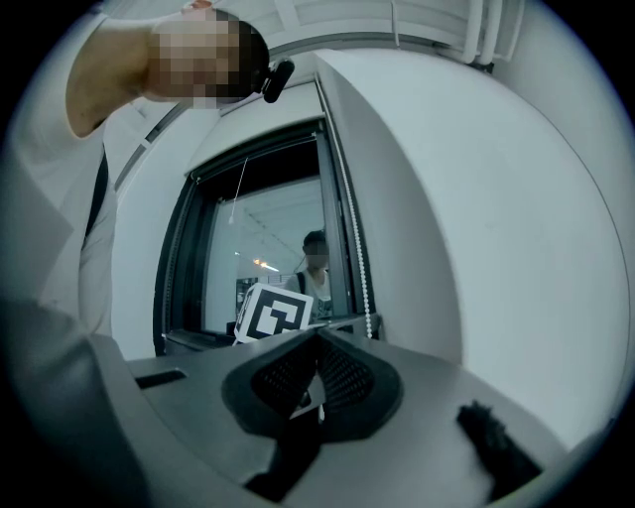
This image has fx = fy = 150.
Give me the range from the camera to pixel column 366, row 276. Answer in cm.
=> 26.8 cm
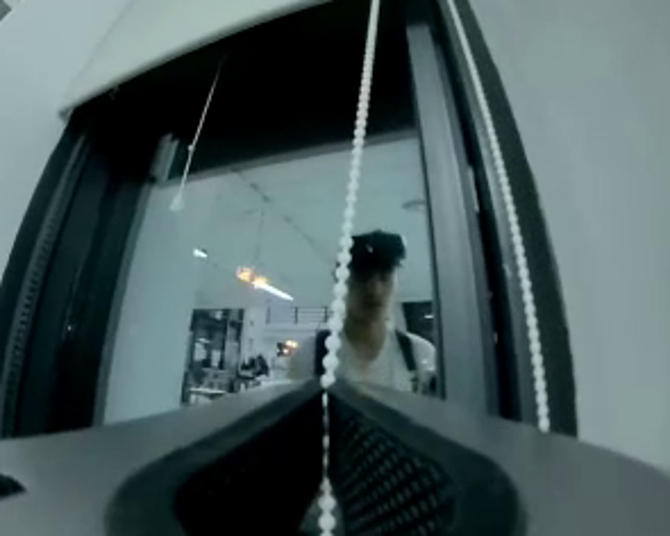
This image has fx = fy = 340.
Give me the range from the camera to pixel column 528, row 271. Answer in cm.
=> 21.8 cm
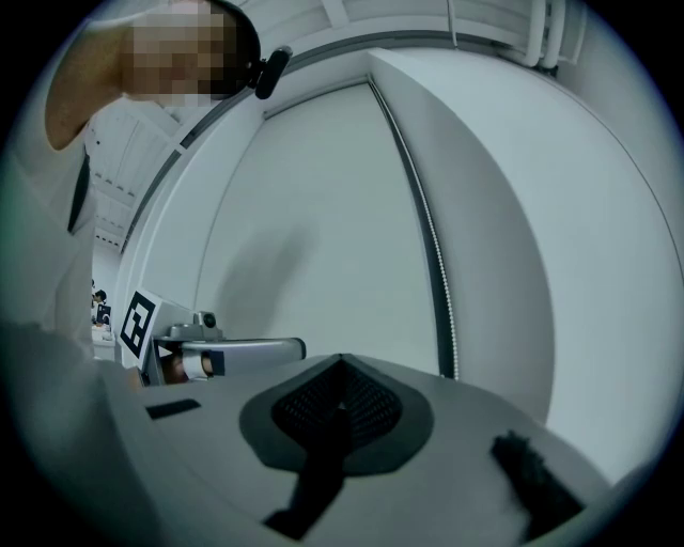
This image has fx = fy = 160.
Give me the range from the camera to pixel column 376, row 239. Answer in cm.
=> 32.8 cm
